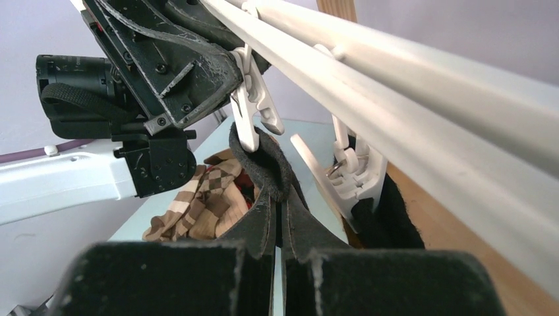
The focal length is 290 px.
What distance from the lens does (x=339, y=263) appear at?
3.2 centimetres

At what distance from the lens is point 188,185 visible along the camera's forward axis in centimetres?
56.1

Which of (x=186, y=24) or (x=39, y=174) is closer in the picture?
(x=186, y=24)

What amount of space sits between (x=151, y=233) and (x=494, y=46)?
0.686 meters

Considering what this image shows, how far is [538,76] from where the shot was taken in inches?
18.41

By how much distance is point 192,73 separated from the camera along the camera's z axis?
0.165 m

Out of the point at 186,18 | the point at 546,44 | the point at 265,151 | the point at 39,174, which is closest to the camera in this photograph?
the point at 265,151

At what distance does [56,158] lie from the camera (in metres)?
0.256

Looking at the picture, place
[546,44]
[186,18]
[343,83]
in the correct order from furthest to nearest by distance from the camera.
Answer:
[546,44]
[186,18]
[343,83]

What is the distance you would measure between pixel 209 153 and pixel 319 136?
335 millimetres

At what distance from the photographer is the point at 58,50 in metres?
0.624

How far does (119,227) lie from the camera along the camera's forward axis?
80.7 centimetres

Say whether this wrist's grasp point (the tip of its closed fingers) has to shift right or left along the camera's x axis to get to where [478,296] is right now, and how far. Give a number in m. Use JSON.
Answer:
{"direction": "right", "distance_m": 0.023}

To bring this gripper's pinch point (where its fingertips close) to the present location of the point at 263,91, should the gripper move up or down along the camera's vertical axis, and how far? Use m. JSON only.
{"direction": "up", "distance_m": 0.051}

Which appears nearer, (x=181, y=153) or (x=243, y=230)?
(x=243, y=230)

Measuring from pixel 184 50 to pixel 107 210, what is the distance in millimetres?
774

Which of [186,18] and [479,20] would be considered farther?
[479,20]

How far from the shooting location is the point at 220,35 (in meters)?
0.149

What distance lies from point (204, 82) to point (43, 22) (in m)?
0.680

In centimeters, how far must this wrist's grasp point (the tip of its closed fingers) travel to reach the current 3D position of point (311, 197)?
48.0

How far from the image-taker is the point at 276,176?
131 mm

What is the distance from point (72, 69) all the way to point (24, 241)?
0.637 meters

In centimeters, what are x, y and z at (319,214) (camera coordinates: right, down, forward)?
(7.7, 11.6, 58.1)

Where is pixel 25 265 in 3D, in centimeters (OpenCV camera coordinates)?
(-58.9, 24.7, 64.6)

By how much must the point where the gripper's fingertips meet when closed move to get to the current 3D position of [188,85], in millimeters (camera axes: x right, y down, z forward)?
(-56, -61, 25)

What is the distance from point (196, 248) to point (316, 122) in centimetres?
79.8

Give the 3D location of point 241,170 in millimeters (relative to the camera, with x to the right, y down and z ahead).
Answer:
(-77, 23, 542)
